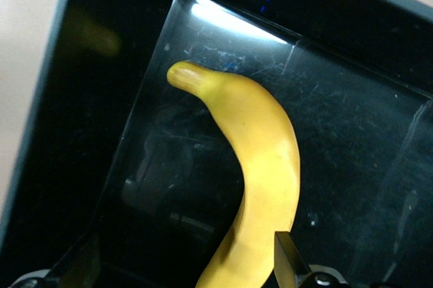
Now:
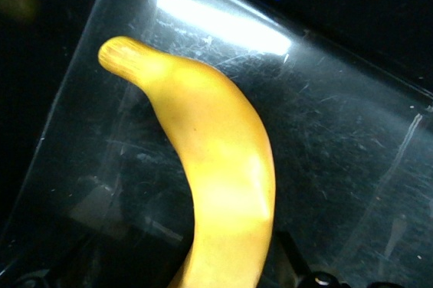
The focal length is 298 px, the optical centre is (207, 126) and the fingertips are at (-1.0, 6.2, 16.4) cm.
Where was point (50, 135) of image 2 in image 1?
[128, 135]
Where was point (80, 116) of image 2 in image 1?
[149, 118]
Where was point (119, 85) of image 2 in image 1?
[178, 93]
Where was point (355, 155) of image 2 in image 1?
[356, 134]
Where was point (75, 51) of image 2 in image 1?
[145, 72]
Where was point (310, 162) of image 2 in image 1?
[323, 141]
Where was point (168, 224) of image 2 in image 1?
[218, 195]
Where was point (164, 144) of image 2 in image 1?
[213, 135]
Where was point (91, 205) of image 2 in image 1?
[160, 185]
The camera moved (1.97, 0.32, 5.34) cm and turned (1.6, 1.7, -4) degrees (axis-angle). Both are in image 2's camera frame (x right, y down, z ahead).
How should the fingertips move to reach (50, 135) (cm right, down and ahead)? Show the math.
Same point in image 1: (128, 135)
Lens distortion: small
Without the rotation = (128, 135) rotated by (-1.6, -1.7, 4) degrees = (118, 138)
Shift in x = 118 - 50 = 68 px
Pixels from centre = 118 - 207 = -89 px
Depth = (focal length × move right - pixels from centre × move ahead) / shift = (298 × 1.97 - (-89) × 5.34) / 68 = (587.06 - (-475.26)) / 68 = 1062.32 / 68 = 15.6 cm
Right of the camera = (x - centre x) × depth / focal length = (50 - 207) × 15.6 / 298 = -8.2 cm
Down from the camera = (y - centre y) × depth / focal length = (135 - 126) × 15.6 / 298 = 0.5 cm
Offset = (right, down, depth) - fingertips = (-8.2, 0.5, 15.6) - (-1.0, 6.2, 16.4) = (-7.2, -5.7, -0.8) cm
Between the fingers? no
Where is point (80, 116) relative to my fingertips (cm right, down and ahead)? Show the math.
Same point in image 1: (149, 118)
Lens distortion: small
Without the rotation = (149, 118) rotated by (-1.6, -1.7, 4) degrees = (140, 122)
Shift in x = 140 - 80 = 60 px
Pixels from centre = 140 - 207 = -67 px
Depth = (focal length × move right - pixels from centre × move ahead) / shift = (298 × 1.97 - (-67) × 5.34) / 60 = (587.06 - (-357.78)) / 60 = 944.84 / 60 = 15.7 cm
Right of the camera = (x - centre x) × depth / focal length = (80 - 207) × 15.7 / 298 = -6.7 cm
Down from the camera = (y - centre y) × depth / focal length = (116 - 126) × 15.7 / 298 = -0.5 cm
Offset = (right, down, depth) - fingertips = (-6.7, -0.5, 15.7) - (-1.0, 6.2, 16.4) = (-5.7, -6.7, -0.7) cm
Between the fingers? no
